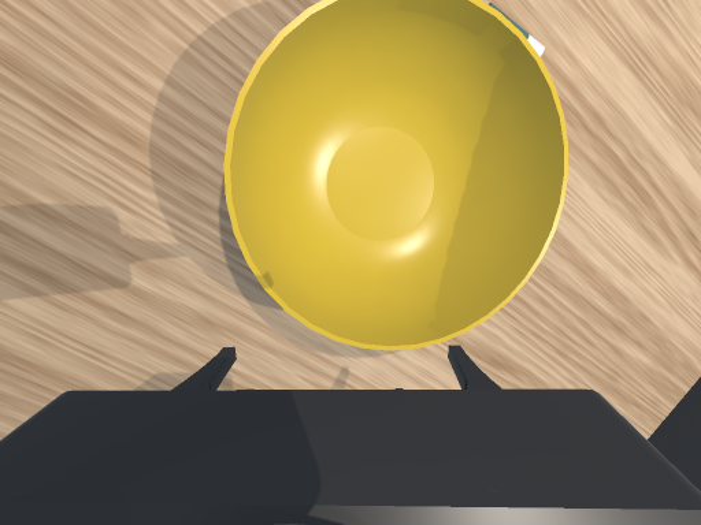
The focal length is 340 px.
Measure the straight-line distance from point x=490, y=149 to the bowl at x=396, y=168. Tell me briefly.
Answer: Going straight from point x=490, y=149 to the bowl at x=396, y=168 covers 0.065 m.
How much farther from the viewer is point x=682, y=390 than point x=208, y=75? Tell me briefly.
Answer: Point x=682, y=390 sits deeper in the scene than point x=208, y=75, by 0.142 m.
Can you see whether the bowl at x=396, y=168 or point x=648, y=148 is farther from the camera? Tell me briefly.
Answer: Given the bowl at x=396, y=168 and point x=648, y=148, the farther one from the lens is point x=648, y=148.
How far does point x=490, y=149 lie from the point of view of this shot? Tell me briefly.
Answer: The camera sees point x=490, y=149 at a depth of 0.237 m.
I need to know: is point x=611, y=152 over 0.5 m from the camera? Return a boolean.
Answer: False
How long would a straight line from point x=208, y=75 to point x=342, y=77 be? Tell me briefly.
Answer: Between point x=208, y=75 and point x=342, y=77, the distance is 0.085 m.
Say the depth of point x=682, y=308. Tell me briefly.
Answer: The estimated depth of point x=682, y=308 from the camera is 0.334 m.
